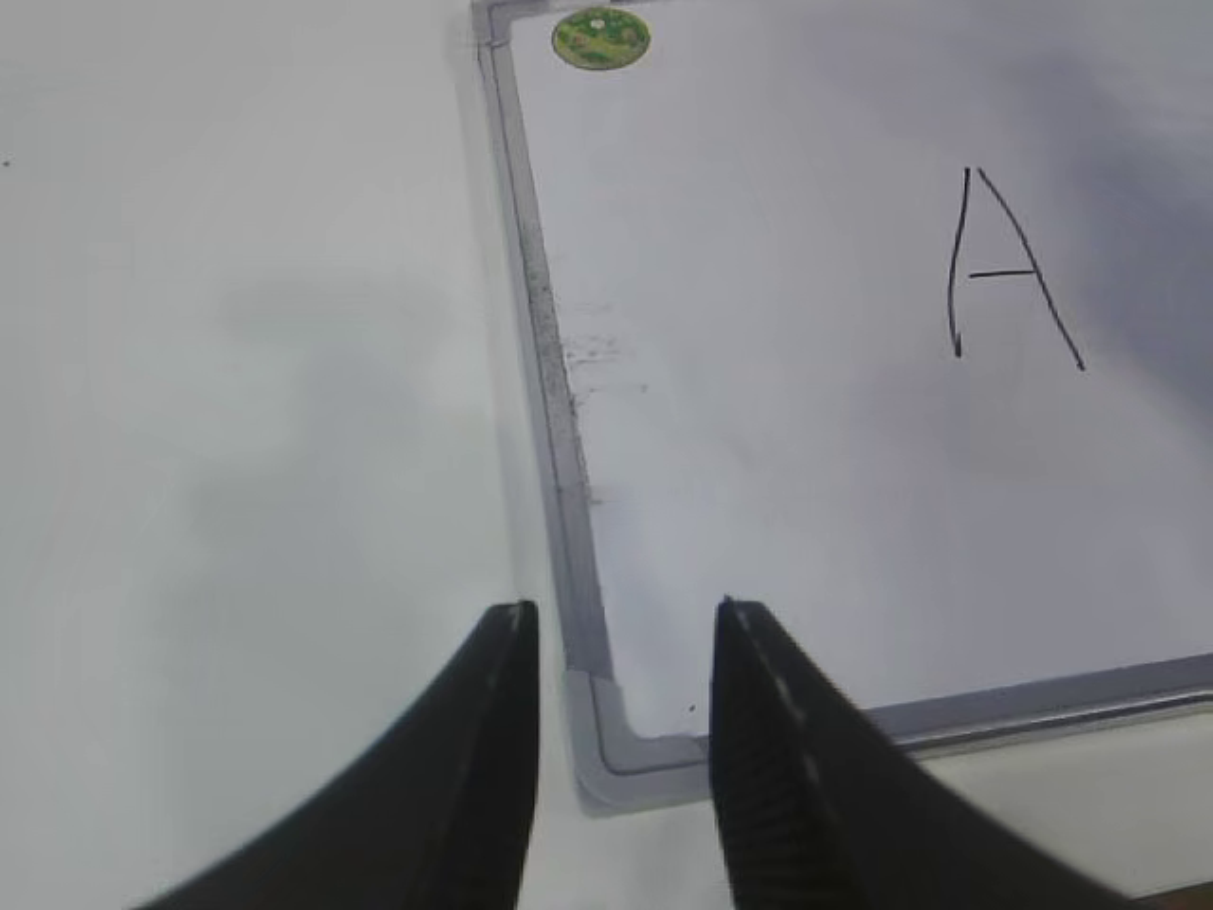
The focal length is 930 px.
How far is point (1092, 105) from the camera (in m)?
0.505
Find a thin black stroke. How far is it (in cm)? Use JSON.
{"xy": [982, 175], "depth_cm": 47.7}
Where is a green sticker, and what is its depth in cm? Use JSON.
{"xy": [592, 38], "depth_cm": 53.8}
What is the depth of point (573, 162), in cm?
48.4
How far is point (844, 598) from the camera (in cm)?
35.4
